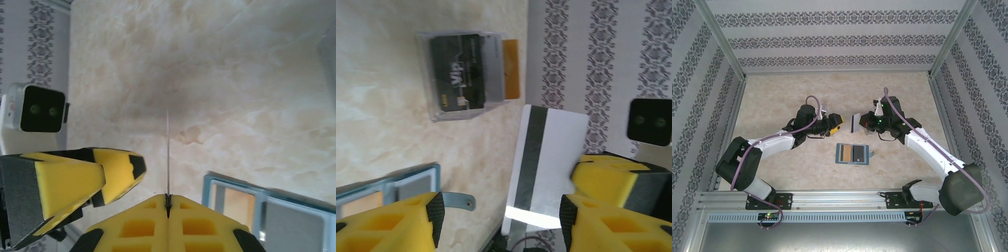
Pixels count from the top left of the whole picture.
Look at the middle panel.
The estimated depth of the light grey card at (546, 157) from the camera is 13.9 cm.
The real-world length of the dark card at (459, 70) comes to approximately 8.8 cm.
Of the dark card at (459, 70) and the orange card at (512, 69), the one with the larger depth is the orange card.
